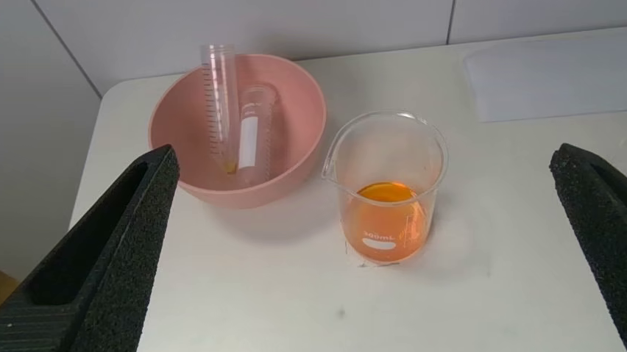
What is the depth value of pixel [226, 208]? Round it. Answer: 40 centimeters.
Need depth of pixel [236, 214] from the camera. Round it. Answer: 44 centimeters.
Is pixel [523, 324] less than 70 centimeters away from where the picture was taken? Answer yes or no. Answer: Yes.
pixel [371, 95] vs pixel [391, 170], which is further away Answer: Pixel [371, 95].
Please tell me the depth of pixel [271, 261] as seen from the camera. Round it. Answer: 41 centimeters.
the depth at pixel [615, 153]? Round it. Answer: 42 centimeters.
